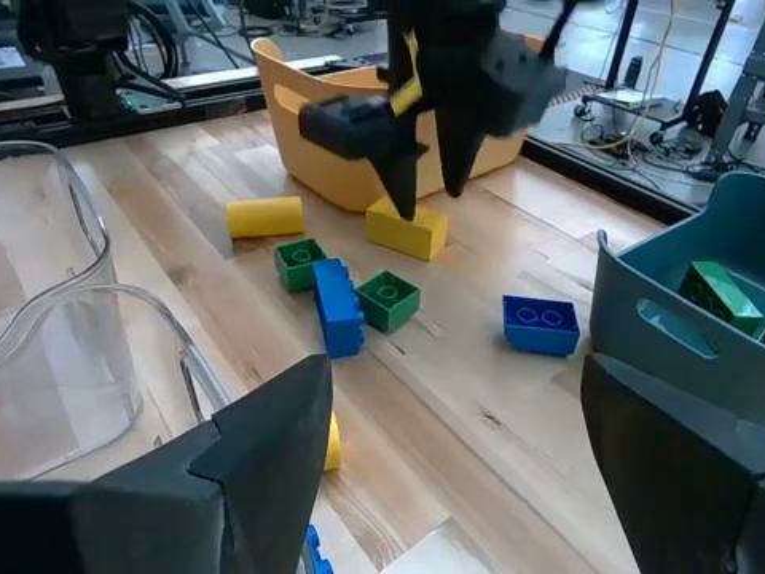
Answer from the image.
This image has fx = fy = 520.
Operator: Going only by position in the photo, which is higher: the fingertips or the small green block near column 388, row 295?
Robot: The small green block near column 388, row 295
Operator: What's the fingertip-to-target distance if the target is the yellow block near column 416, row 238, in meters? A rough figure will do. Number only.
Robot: 0.30
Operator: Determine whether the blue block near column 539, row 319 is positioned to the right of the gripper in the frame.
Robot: Yep
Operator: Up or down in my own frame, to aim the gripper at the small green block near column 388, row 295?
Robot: down
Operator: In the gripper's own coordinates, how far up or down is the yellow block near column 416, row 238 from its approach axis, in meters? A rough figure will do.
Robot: 0.05 down
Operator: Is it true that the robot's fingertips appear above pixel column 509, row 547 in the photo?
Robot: Yep
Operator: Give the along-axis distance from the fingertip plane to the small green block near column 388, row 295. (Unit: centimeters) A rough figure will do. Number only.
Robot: 23
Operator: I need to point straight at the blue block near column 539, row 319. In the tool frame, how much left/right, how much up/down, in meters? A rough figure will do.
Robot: 0.08 right / 0.08 down
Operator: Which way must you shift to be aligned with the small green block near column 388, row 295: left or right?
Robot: left
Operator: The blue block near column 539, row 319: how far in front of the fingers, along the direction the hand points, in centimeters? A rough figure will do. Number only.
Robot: 21
